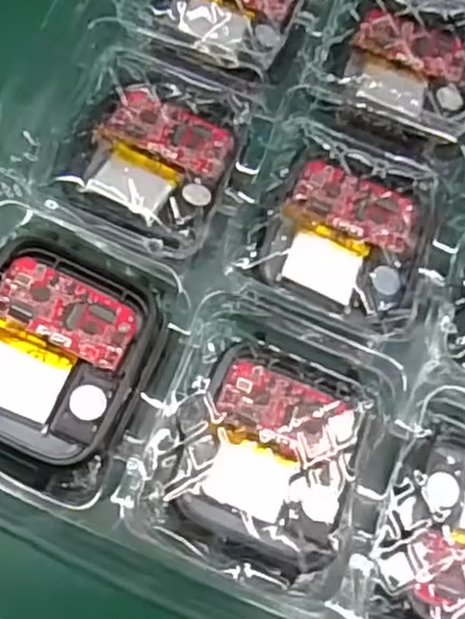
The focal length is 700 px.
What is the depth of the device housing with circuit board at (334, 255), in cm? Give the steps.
Opposite edges: (267, 223), (418, 266)
True size ≈ 3.8 cm
Size in the image = √((418 - 267)² + (266 - 223)²) = 157 px
Depth = focal length · true size / size in the image = 700 · 3.8 / 157 = 16.9 cm
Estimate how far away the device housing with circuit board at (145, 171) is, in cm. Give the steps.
Opposite edges: (59, 156), (204, 236)
True size ≈ 4.1 cm
Size in the image = √((204 - 59)² + (236 - 156)²) = 166 px
Depth = focal length · true size / size in the image = 700 · 4.1 / 166 = 17.3 cm
